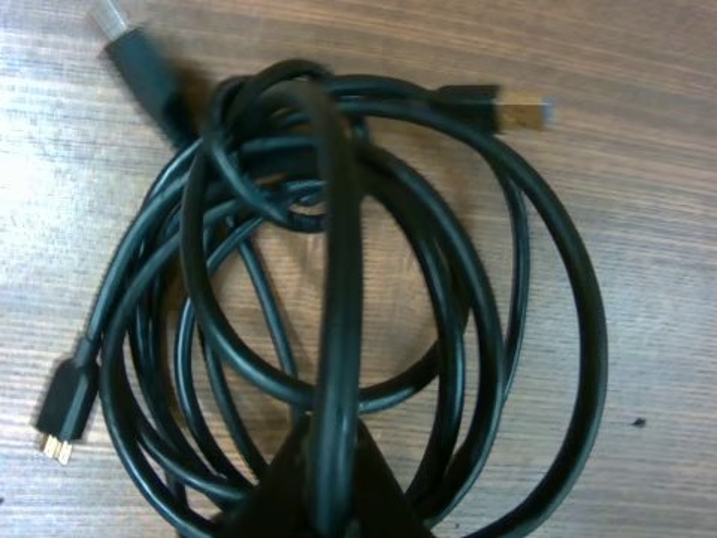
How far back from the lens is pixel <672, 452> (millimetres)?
215 mm
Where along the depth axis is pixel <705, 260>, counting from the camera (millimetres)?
206 mm
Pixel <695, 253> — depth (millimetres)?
204 mm
